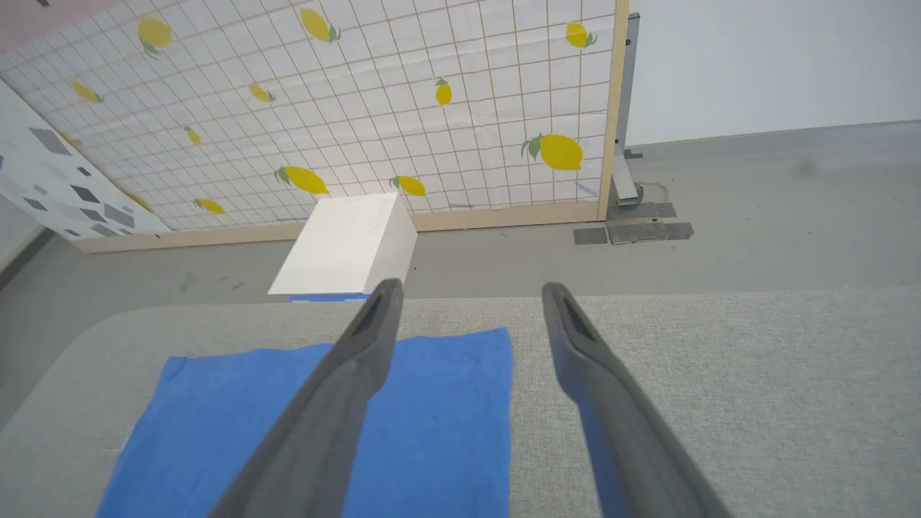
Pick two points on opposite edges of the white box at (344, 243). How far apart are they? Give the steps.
True size ≈ 27.8 cm
Edge pixels: (293, 245), (415, 242)
Size in the image = sqrt((415 - 293)^2 + (245 - 242)^2) = 122 px
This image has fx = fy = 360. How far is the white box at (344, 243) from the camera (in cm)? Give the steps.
Depth = focal length * true size / size in the image = 360 * 27.8 / 122 = 82.0 cm
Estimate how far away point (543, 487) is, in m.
0.219
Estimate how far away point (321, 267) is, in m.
0.730
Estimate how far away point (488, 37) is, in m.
0.552
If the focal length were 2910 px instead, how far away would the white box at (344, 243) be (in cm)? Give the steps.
Depth = focal length * true size / size in the image = 2910 * 27.8 / 122 = 663.1 cm
